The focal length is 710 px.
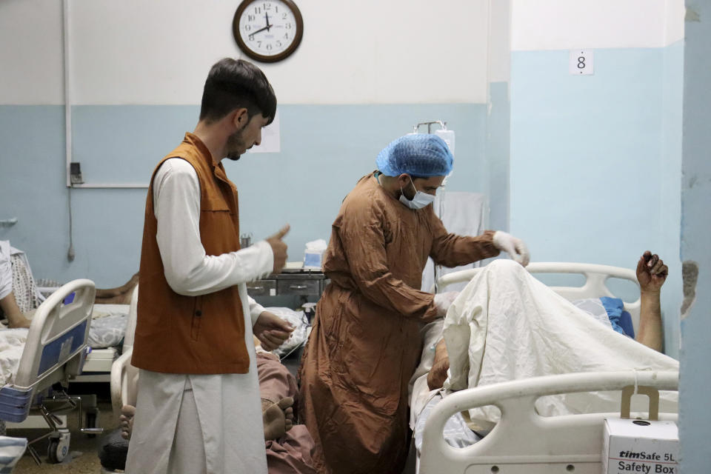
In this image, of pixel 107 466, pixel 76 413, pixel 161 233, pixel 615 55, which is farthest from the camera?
pixel 76 413

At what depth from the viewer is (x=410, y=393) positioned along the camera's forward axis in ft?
9.55

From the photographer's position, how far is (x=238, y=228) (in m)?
1.85

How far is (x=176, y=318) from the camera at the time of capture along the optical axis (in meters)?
1.66

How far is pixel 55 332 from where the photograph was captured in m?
3.09

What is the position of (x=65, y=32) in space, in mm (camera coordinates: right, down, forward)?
(-2038, -1434, 5000)

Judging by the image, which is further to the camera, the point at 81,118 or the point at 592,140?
the point at 81,118

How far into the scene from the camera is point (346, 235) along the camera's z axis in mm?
2811

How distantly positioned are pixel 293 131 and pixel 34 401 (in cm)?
257

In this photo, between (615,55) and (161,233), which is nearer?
(161,233)

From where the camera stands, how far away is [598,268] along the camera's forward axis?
3.36 m

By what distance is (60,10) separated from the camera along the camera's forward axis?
5.00 meters

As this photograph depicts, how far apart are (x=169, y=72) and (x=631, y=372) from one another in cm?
409

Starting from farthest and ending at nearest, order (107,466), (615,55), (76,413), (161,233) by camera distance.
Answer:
(76,413), (615,55), (107,466), (161,233)

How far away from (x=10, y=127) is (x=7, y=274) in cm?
150

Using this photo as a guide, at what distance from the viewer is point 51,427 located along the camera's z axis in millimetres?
3473

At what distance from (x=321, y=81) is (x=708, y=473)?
4.30m

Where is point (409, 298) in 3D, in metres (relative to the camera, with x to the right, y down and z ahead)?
(0.20, 0.23, 2.71)

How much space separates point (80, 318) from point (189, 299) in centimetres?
198

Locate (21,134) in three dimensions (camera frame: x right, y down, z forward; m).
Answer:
(-2.39, -0.73, 5.07)

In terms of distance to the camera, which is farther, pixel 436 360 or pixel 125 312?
pixel 125 312

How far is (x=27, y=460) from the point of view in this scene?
3613 millimetres

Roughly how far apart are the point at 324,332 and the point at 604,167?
164 cm
